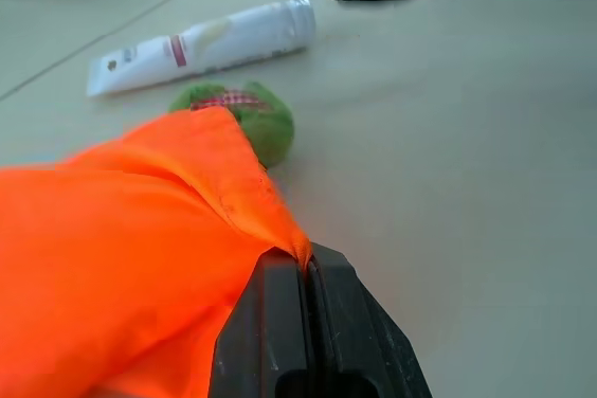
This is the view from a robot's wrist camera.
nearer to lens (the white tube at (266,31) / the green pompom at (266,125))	green pompom
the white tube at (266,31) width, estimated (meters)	0.031
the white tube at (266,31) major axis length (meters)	0.160
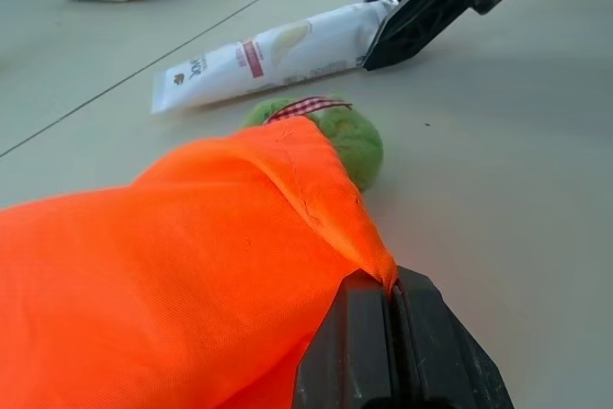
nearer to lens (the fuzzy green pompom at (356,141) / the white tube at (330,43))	fuzzy green pompom
